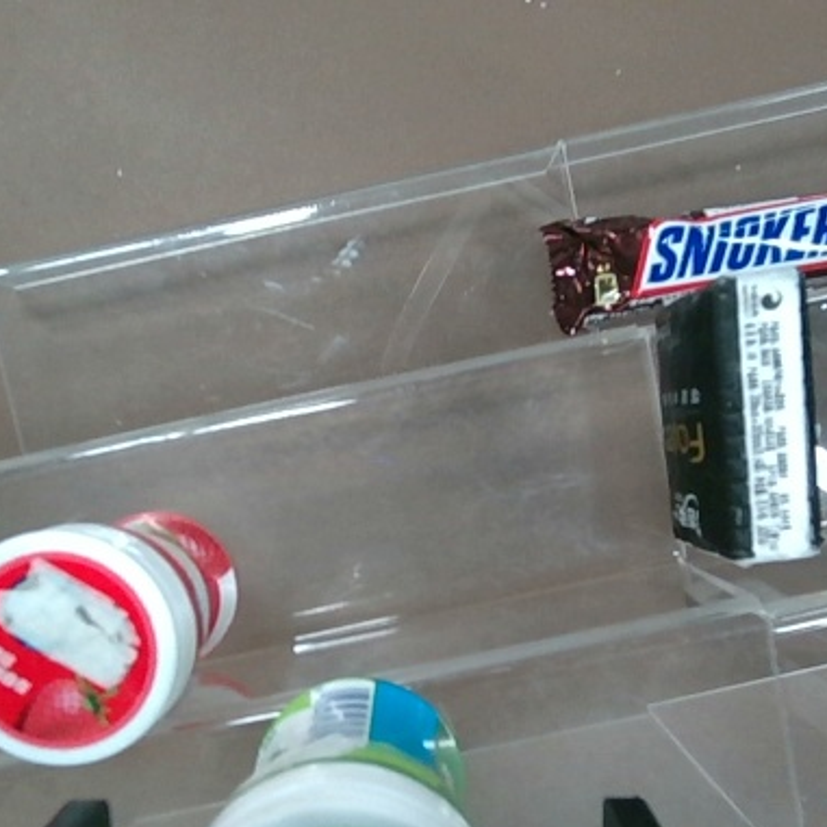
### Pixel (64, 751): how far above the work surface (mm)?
171 mm

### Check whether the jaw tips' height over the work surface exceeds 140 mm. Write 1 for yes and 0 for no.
1

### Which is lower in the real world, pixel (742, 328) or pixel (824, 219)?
pixel (824, 219)

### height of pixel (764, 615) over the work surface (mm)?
147 mm

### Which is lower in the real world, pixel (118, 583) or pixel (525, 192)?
pixel (525, 192)

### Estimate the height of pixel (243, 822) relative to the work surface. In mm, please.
229 mm

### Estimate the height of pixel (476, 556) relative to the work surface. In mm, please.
46 mm

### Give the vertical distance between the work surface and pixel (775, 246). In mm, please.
49 mm

